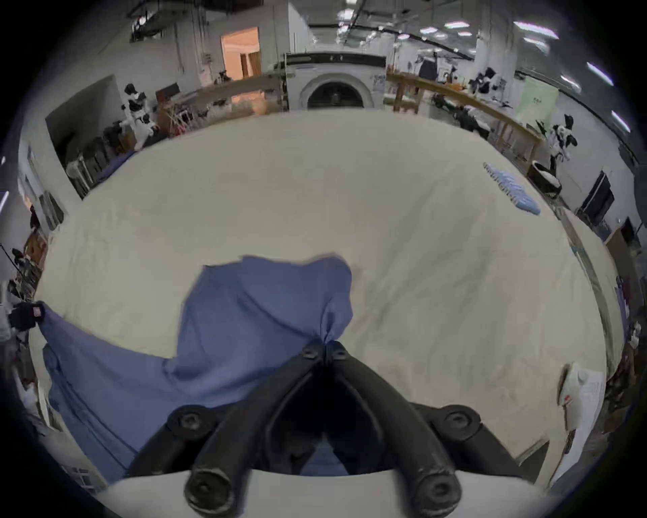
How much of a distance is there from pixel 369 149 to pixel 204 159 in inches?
15.58

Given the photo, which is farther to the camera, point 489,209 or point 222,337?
point 489,209

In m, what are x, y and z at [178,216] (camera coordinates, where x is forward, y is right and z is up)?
(0.257, -0.243, 0.072)

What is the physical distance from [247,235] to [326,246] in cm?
10.0

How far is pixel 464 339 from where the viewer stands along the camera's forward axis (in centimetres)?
14.8

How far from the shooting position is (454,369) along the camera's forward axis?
13.4 centimetres

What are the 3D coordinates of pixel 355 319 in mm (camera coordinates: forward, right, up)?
(171, 29, -56)

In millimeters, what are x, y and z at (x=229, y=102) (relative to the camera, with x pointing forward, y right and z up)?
(1245, -871, 1450)

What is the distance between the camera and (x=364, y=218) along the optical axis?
23.7 centimetres

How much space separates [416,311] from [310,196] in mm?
201

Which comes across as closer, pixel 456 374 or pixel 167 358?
pixel 456 374

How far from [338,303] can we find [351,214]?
11.5 cm

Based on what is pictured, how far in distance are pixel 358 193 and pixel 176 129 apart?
4343 millimetres

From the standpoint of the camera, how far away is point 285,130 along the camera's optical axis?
17.23 inches

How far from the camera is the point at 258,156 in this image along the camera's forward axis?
346 mm

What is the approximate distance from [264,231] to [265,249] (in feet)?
0.09

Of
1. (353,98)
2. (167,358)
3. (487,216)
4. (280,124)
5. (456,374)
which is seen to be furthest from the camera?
(353,98)

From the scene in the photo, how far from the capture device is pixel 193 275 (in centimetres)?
19.7

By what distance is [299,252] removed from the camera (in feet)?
0.69

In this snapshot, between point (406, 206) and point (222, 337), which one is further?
point (406, 206)

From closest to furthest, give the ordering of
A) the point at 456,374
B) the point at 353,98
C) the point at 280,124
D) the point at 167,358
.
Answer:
the point at 456,374
the point at 167,358
the point at 280,124
the point at 353,98

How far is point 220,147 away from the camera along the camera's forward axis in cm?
40.6

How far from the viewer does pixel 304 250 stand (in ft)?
0.70
